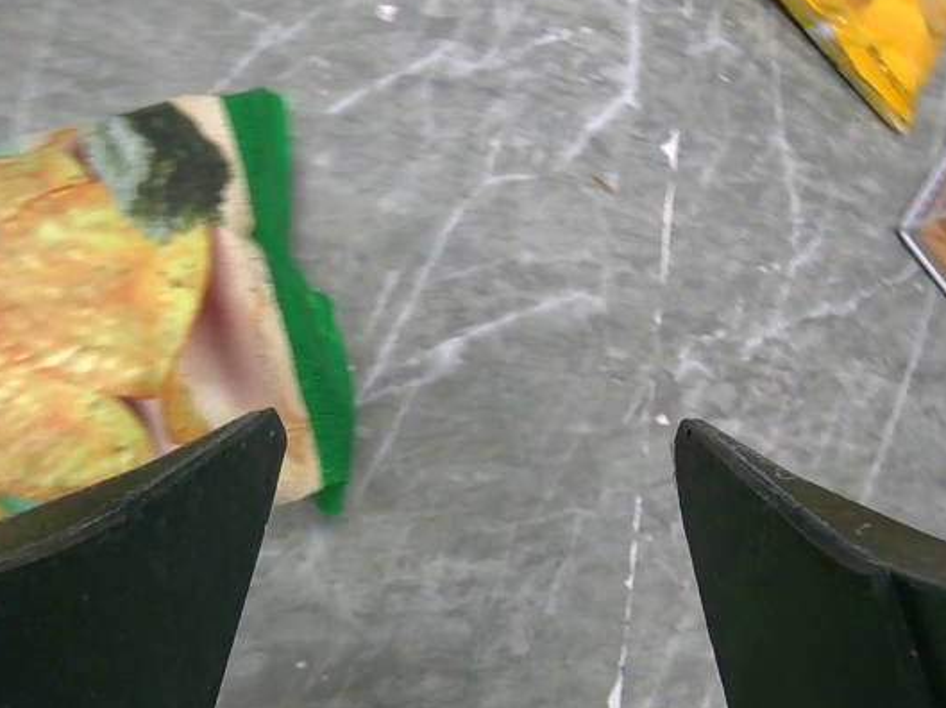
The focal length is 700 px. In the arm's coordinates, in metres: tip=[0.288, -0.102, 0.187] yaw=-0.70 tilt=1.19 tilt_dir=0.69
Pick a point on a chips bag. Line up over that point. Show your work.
Chips bag: at (126, 306)
Spot straight below the gripper: (332, 484)
Offset right in the picture ≈ -0.079 m
Offset up in the picture ≈ 0.043 m
Picture right, in the arm's axes = (cos(yaw), sin(yaw)) = (cos(-0.70), sin(-0.70)) = (0.765, -0.644)
Picture up, in the arm's axes = (-sin(yaw), cos(yaw)) = (0.644, 0.765)
Move = offset right × picture right + offset up × picture up = -0.079 × (0.765, -0.644) + 0.043 × (0.644, 0.765) = (-0.033, 0.084) m
New position = tip + move = (0.288, -0.102) + (-0.033, 0.084) = (0.255, -0.018) m
Distance to move = √((-0.033)² + 0.084²) = 0.090 m
Lined up before the move (within 0.02 m)? 0.090 ≥ 0.02, so no
